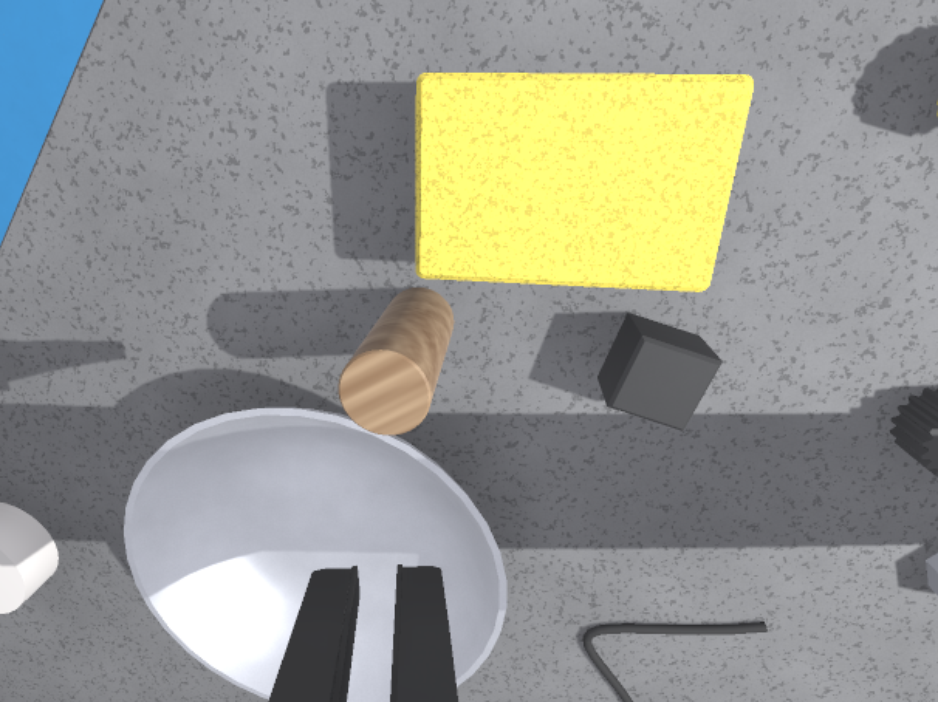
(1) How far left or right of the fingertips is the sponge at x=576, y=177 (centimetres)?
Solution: 5.5 cm to the right or so.
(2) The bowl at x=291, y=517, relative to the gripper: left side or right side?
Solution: Left!
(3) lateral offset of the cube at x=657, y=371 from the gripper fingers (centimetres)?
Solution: 9.0 cm to the right to line up with the cube at x=657, y=371.
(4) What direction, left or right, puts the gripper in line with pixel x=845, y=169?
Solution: Right for pixel x=845, y=169.
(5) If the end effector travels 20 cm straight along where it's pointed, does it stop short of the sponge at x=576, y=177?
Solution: no
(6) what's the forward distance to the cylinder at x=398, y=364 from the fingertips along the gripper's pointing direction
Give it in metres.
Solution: I'd say 0.067 m.
